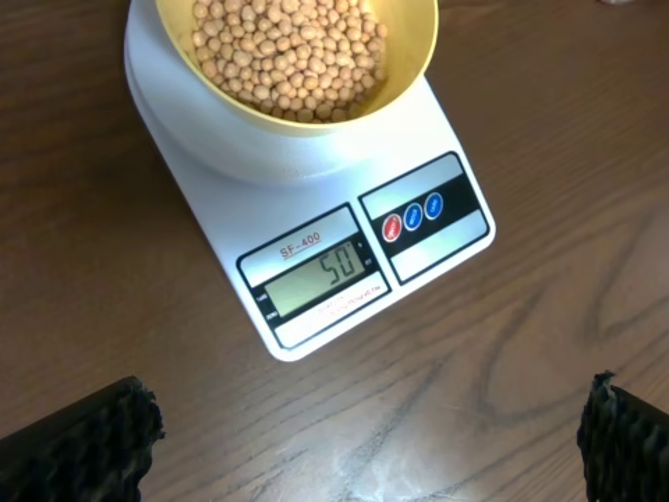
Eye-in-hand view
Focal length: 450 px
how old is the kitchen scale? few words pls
Can't tell from the photo
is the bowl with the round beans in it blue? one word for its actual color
Yellow
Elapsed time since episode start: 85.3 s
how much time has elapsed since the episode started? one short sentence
85.3 s have elapsed since the episode started.
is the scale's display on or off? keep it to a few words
On, showing a reading
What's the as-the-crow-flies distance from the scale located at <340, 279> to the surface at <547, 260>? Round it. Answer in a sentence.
The distance from the scale located at <340, 279> to the surface at <547, 260> is 0.14 metres.
